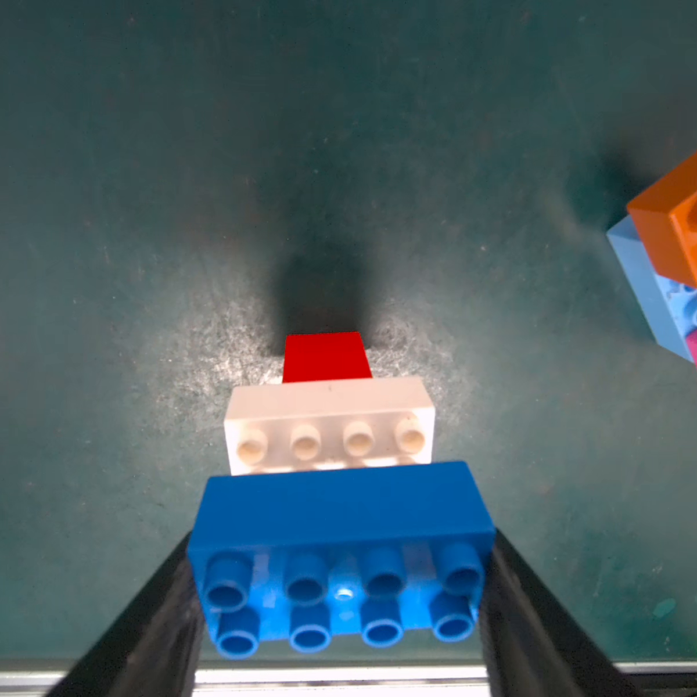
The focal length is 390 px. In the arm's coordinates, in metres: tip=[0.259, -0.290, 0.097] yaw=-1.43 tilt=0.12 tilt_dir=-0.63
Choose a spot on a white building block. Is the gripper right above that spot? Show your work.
White building block: at (326, 424)
Where the gripper would land: (339, 561)
Error right in the picture ≈ -0.002 m
Error up in the picture ≈ 0.021 m
Picture right, in the arm's axes = (cos(yaw), sin(yaw)) = (cos(-1.43), sin(-1.43)) = (0.140, -0.990)
Picture up, in the arm's axes = (-sin(yaw), cos(yaw)) = (0.990, 0.140)
Move = error right × picture right + error up × picture up = -0.002 × (0.140, -0.990) + 0.021 × (0.990, 0.140) = (0.021, 0.005) m
Target = tip + move = (0.259, -0.290) + (0.021, 0.005) = (0.280, -0.285) m
Length of the move = √(0.021² + 0.005²) = 0.022 m
Lined up (within 0.02 m)? 0.022 ≥ 0.02, so no
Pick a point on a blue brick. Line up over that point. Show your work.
Blue brick: at (322, 555)
Where the gripper would land: (339, 561)
Error right in the picture ≈ -0.005 m
Error up in the picture ≈ 0.016 m
Picture right, in the arm's axes = (cos(yaw), sin(yaw)) = (cos(-1.43), sin(-1.43)) = (0.140, -0.990)
Picture up, in the arm's axes = (-sin(yaw), cos(yaw)) = (0.990, 0.140)
Move = error right × picture right + error up × picture up = -0.005 × (0.140, -0.990) + 0.016 × (0.990, 0.140) = (0.015, 0.007) m
Target = tip + move = (0.259, -0.290) + (0.015, 0.007) = (0.274, -0.283) m
Length of the move = √(0.015² + 0.007²) = 0.017 m
Already lined up (within 0.02 m)? 0.017 < 0.02, so yes
